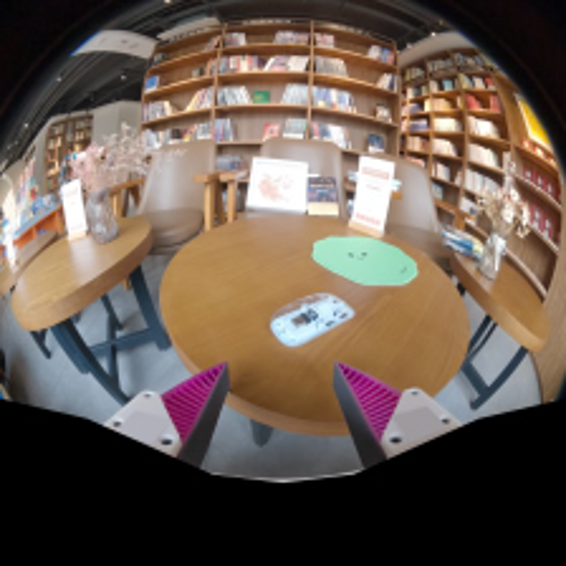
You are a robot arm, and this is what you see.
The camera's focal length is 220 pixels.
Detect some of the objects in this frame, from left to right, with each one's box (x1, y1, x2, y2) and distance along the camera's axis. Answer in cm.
brown leather chair: [136, 139, 217, 255]; 108.7 cm
brown leather chair: [220, 136, 346, 222]; 107.0 cm
white sign: [245, 157, 308, 212]; 104.5 cm
book: [253, 91, 270, 104]; 156.2 cm
book: [263, 121, 280, 142]; 183.1 cm
book: [306, 177, 339, 217]; 104.0 cm
green placemat: [311, 238, 417, 286]; 43.9 cm
white sign: [351, 157, 394, 235]; 51.5 cm
book: [366, 134, 384, 154]; 172.3 cm
book: [376, 104, 392, 121]; 148.1 cm

